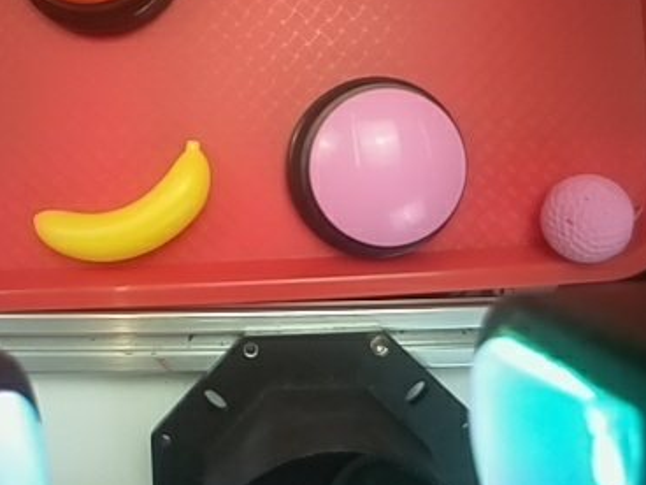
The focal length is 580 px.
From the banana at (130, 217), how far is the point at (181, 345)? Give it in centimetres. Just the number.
7.1

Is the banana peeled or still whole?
The banana is whole and unpeeled, and it looks like a smooth plastic toy.

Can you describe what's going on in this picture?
A red tray holds a yellow toy banana, a large round pink button with a dark base and a pink dimpled ball, with part of another dark-rimmed round object at the top edge. Below the tray are a metal rail and a black bolted plate, and parts of the gripper show at the lower corners.

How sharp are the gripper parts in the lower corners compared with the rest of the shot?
They're blurry and out of focus.

